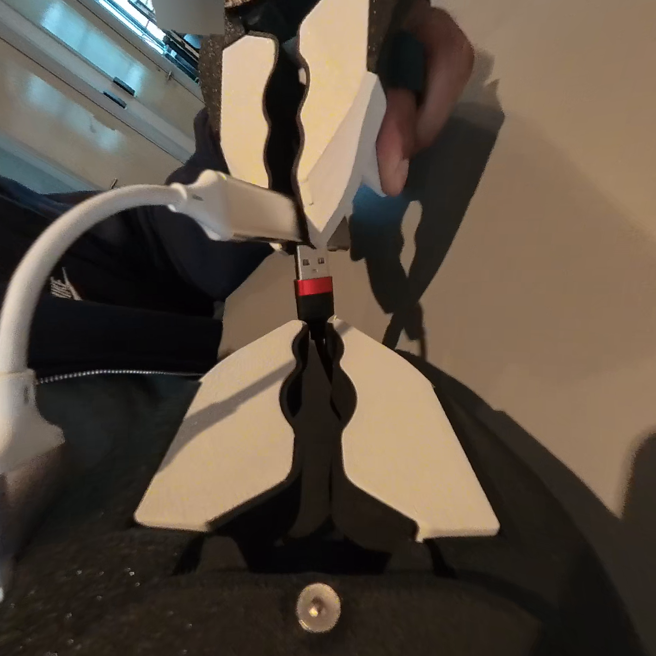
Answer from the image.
- Distance from the point at (279, 74) to the red collar at (313, 282)? Measure in cm.
- around 8.2 centimetres
- Distance from the point at (344, 538) to the point at (610, 28)? Measure in cm.
- around 24.2 centimetres
- Distance from the point at (217, 618) to the point at (396, 318)? Measure in cm.
- around 15.6 centimetres
